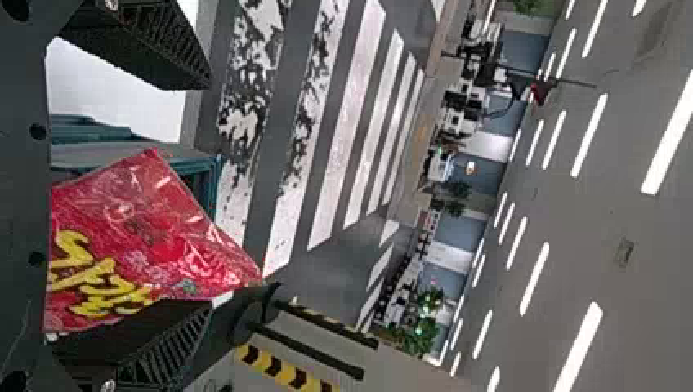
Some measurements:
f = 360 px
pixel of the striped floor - (281,249)
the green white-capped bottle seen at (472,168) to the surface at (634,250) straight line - Not visible
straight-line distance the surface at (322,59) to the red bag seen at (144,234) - 2.36 m
